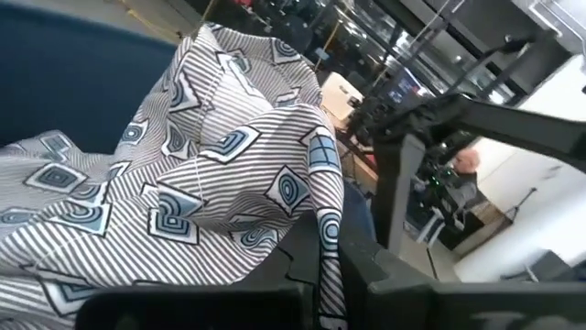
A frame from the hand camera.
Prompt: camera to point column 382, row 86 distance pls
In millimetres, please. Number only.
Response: 2662

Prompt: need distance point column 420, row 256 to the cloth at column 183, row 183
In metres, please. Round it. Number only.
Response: 3.68

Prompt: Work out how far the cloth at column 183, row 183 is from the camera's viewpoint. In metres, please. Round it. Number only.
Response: 0.13

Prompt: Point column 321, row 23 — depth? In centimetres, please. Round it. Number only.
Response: 360

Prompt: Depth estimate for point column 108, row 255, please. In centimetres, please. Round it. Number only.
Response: 12

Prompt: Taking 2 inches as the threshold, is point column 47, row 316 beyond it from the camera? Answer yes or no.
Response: yes

